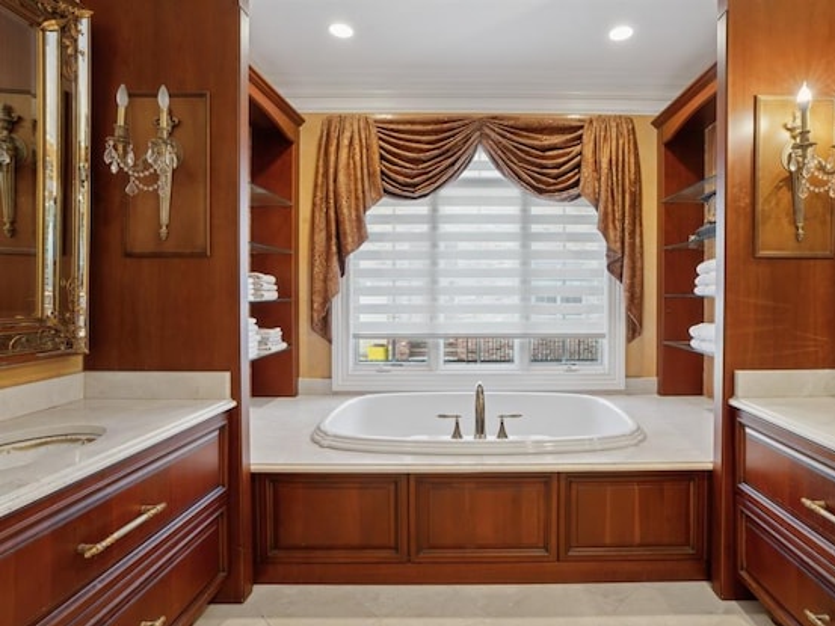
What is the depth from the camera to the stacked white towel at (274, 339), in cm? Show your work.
Opposite edges: (258, 344), (287, 345)
Physical size across the view ≈ 16.9 cm
Size in the image = sqrt((287 - 258)^2 + (345 - 344)^2) = 29 px
Focal length ≈ 540 px
Depth = focal length * physical size / size in the image = 540 * 16.9 / 29 = 314.7 cm
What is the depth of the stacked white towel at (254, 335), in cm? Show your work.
Opposite edges: (251, 316), (251, 360)
Physical size across the view ≈ 23.2 cm
Size in the image = 360 - 316 = 44 px
Depth = focal length * physical size / size in the image = 540 * 23.2 / 44 = 284.7 cm
